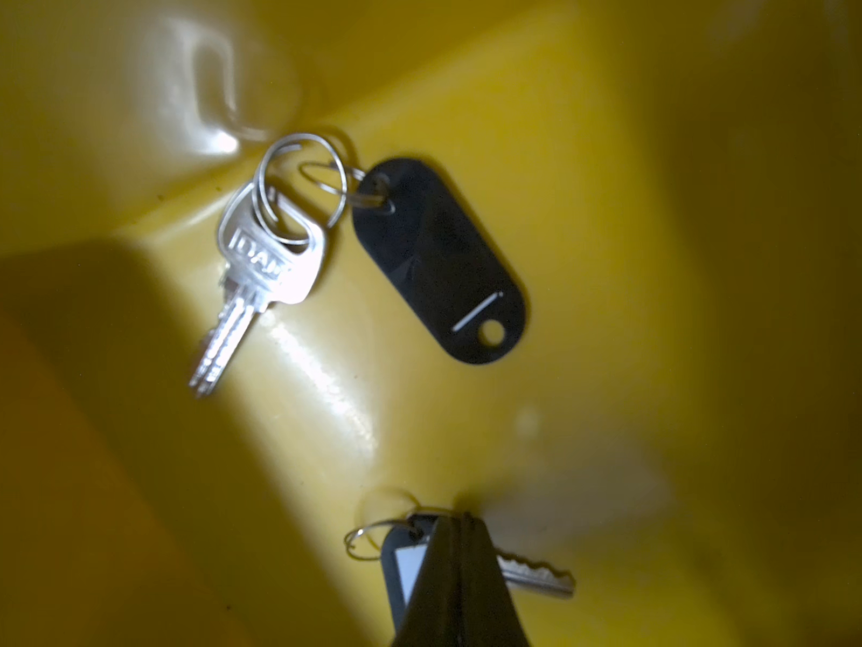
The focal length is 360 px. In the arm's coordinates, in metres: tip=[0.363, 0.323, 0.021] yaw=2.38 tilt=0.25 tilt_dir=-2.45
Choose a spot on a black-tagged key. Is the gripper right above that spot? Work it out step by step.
Black-tagged key: pixel (420, 236)
Going straight down, the gripper lands at: (458, 533)
Gap right in the image ≈ -0.009 m
Gap up in the image ≈ 0.070 m
Image right, in the arm's axes = (cos(yaw), sin(yaw)) = (cos(2.38), sin(2.38)) = (-0.724, 0.690)
Image up, in the arm's axes = (-sin(yaw), cos(yaw)) = (-0.690, -0.724)
Move = gap right × image right + gap up × image up = -0.009 × (-0.724, 0.690) + 0.070 × (-0.690, -0.724) = (-0.042, -0.057) m
New position = tip + move = (0.363, 0.323) + (-0.042, -0.057) = (0.321, 0.266) m
Length of the move = √((-0.042)² + (-0.057)²) = 0.071 m
Lined up (within 0.02 m)? 0.071 ≥ 0.02, so no
